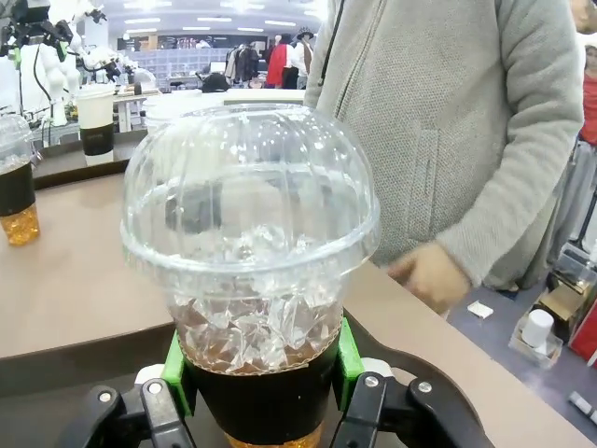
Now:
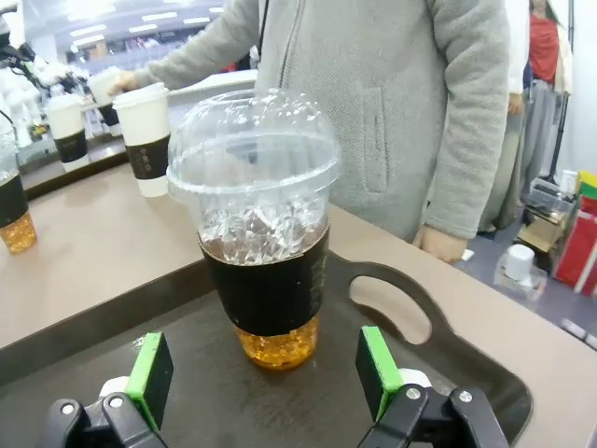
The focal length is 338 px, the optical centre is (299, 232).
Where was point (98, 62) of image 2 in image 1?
[147, 54]
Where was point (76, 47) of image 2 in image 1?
[128, 35]
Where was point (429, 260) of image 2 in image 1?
[467, 348]
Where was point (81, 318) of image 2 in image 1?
[61, 353]
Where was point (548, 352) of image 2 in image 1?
out of view
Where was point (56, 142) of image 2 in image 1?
[81, 132]
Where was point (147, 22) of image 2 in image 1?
[202, 23]
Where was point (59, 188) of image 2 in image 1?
[76, 181]
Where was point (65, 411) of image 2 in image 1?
on the gripper
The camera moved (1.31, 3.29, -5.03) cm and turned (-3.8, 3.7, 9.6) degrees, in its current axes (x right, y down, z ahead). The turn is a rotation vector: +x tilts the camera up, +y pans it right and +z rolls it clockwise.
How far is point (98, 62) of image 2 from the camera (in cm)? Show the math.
Same point in image 1: (147, 54)
Lens distortion: too large to triangulate
Estimated depth: about 447.4 cm
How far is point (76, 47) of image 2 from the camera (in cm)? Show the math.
Same point in image 1: (128, 35)
Lens distortion: too large to triangulate
Estimated depth: about 405.1 cm
